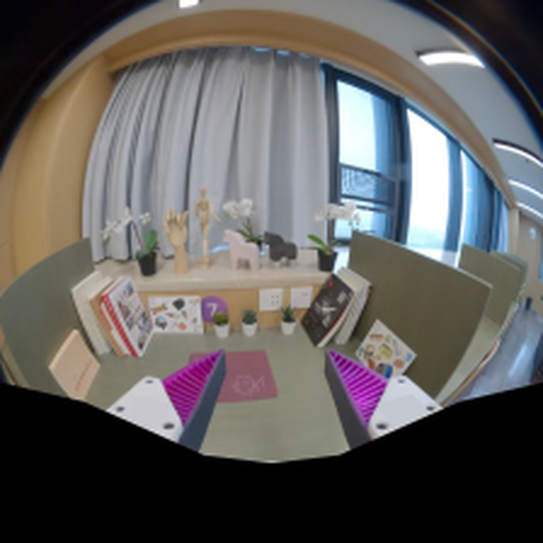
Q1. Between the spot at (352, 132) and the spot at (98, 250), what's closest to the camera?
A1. spot at (98, 250)

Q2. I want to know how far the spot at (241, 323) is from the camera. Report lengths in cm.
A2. 82.4

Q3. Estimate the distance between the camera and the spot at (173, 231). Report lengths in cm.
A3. 71.6

